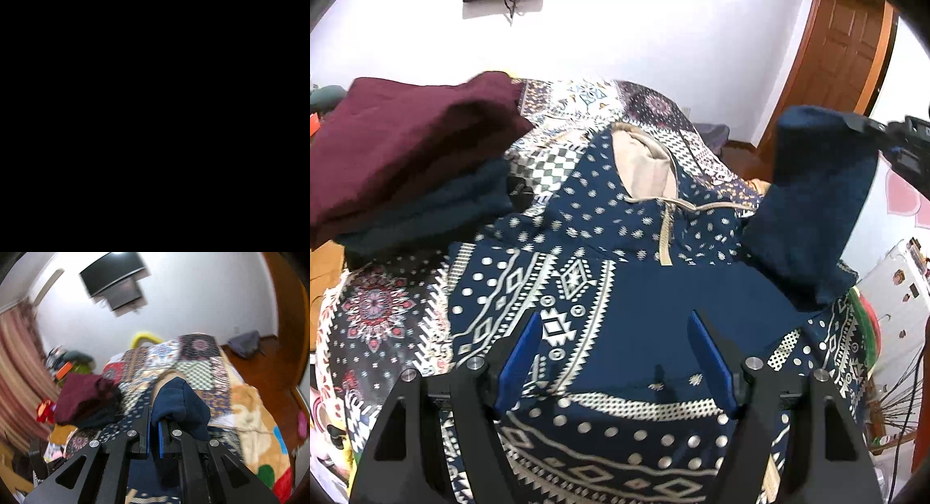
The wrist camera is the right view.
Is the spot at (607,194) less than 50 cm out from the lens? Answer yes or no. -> Yes.
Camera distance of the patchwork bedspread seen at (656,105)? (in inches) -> 25.8
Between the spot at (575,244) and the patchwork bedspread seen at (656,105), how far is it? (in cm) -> 59.7
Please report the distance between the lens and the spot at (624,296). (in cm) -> 24.8
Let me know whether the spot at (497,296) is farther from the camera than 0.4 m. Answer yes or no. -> No.
